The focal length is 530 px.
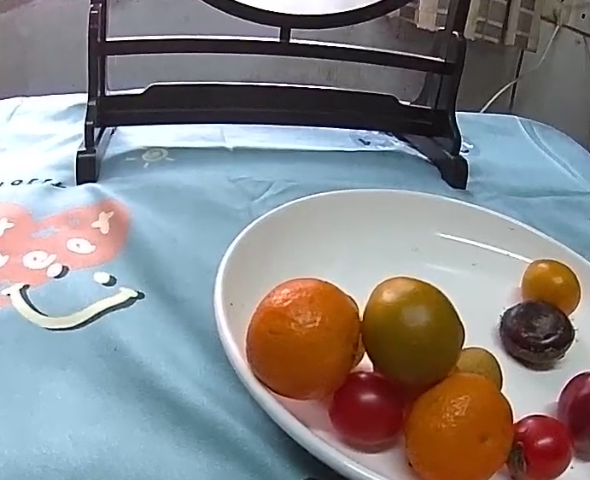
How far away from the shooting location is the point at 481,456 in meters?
0.171

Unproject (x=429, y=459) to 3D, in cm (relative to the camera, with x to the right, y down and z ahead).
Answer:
(4.9, 7.8, 17.3)

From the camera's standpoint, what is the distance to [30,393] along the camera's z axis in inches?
8.26

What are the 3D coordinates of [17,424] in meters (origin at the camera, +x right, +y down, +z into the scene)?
(-0.121, 0.074, 0.193)

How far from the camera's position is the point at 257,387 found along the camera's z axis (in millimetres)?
188

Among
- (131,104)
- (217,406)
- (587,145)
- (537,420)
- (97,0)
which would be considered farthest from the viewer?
(587,145)

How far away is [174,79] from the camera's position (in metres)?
1.059

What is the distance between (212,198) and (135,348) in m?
0.164

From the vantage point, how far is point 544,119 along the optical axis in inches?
48.61

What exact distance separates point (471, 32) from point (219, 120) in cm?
68.2

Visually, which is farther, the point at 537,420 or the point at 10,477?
the point at 537,420

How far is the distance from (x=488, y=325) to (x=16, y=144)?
0.464m

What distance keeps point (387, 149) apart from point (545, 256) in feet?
0.777

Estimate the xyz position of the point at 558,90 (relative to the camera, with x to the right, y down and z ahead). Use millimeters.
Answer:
(671, -418, 1214)

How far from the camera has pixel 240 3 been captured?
459 mm

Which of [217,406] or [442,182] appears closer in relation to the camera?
[217,406]

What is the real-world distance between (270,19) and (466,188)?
250 mm

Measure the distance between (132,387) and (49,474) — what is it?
0.190 ft

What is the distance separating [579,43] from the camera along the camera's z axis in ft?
3.842

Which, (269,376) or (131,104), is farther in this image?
(131,104)

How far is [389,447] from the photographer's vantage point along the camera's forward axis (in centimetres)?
20.2

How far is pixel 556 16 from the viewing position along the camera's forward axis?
112.6cm

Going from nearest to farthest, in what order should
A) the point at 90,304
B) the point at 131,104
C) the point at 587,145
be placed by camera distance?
the point at 90,304
the point at 131,104
the point at 587,145
